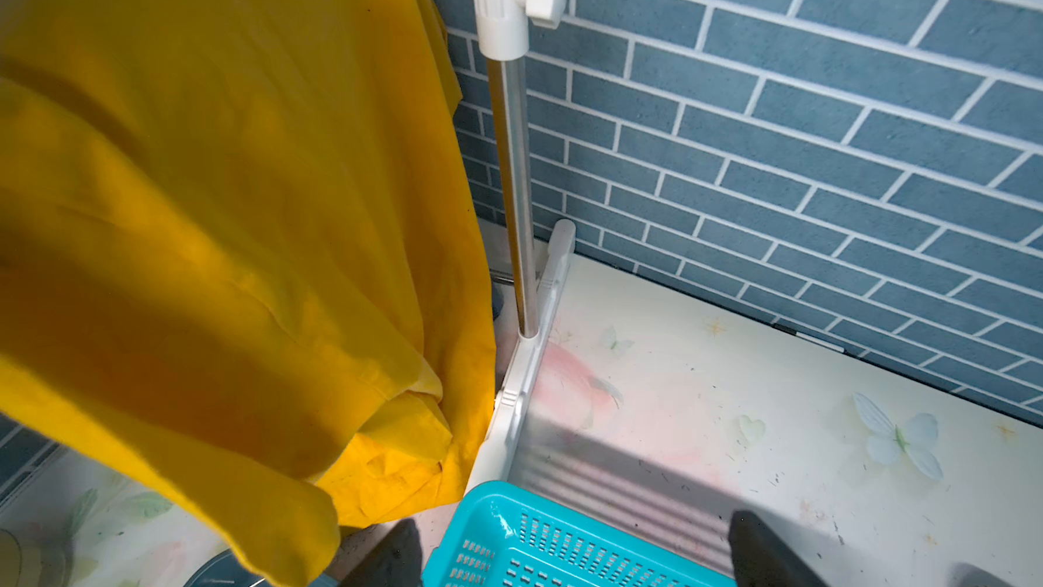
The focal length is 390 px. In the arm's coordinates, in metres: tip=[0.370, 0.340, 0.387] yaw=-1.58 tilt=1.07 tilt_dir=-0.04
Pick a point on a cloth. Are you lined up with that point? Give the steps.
Cloth: pixel (247, 338)
Going straight down, the gripper lands at: (549, 583)
Error right in the picture ~ -0.125 m
Error up in the picture ~ 0.065 m
Picture right, in the arm's axes = (cos(yaw), sin(yaw)) = (cos(-1.58), sin(-1.58)) = (-0.009, -1.000)
Picture up, in the arm's axes = (-sin(yaw), cos(yaw)) = (1.000, -0.009)
Move = error right * picture right + error up * picture up = -0.125 * (-0.009, -1.000) + 0.065 * (1.000, -0.009) = (0.066, 0.124) m
Goal = tip + move = (0.370, 0.340) + (0.066, 0.124) = (0.436, 0.464) m
Length of the move = sqrt(0.066**2 + 0.124**2) = 0.140 m
Lined up (within 0.02 m)? 0.140 >= 0.02, so no
